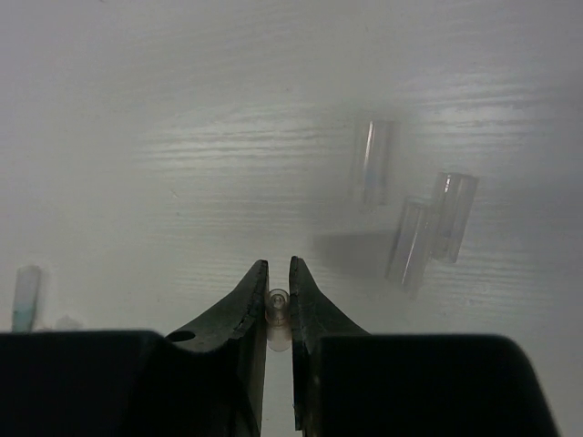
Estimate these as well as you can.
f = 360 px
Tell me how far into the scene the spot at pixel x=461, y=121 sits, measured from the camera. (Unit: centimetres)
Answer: 15.6
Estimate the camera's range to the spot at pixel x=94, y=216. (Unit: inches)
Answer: 8.5
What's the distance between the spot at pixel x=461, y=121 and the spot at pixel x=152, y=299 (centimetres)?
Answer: 19.3
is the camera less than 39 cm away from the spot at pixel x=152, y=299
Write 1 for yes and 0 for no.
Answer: 1
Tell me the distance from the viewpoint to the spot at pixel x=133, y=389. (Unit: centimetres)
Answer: 4.0
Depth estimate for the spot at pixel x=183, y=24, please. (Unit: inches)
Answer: 7.0
